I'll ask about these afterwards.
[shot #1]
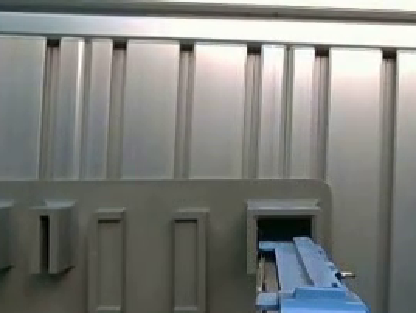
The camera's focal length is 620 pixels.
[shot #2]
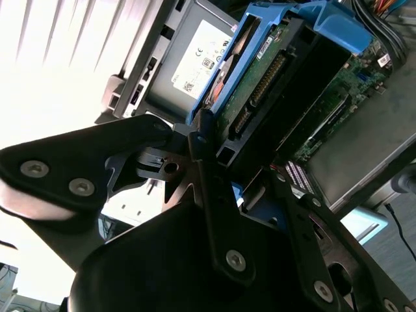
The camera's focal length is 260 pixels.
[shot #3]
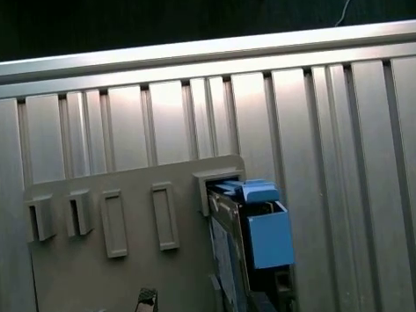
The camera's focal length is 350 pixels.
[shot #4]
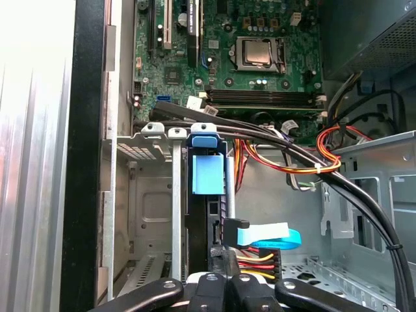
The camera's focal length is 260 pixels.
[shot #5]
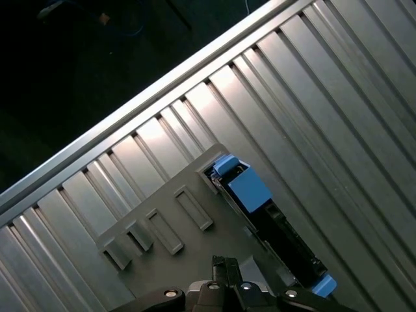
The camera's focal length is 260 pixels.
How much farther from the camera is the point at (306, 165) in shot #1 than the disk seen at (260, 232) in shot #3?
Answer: 18.0 cm
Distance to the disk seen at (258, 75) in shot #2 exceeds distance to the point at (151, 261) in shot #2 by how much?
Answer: 5.6 cm
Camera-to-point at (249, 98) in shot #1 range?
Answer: 36.1 cm
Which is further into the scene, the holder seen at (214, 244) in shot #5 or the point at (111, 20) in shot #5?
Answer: the point at (111, 20) in shot #5
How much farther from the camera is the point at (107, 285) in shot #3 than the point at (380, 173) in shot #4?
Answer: 7.1 cm
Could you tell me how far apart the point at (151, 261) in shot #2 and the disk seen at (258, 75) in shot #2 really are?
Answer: 9.2 cm
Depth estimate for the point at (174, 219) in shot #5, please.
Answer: 32.4 cm
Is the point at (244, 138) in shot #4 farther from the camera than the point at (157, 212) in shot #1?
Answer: nope
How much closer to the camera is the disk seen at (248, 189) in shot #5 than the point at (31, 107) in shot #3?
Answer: 14.2 cm
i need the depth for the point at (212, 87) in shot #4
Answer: 33.4 cm
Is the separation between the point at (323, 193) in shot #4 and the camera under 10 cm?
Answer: nope
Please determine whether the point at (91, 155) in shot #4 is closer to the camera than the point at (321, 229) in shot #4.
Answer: yep
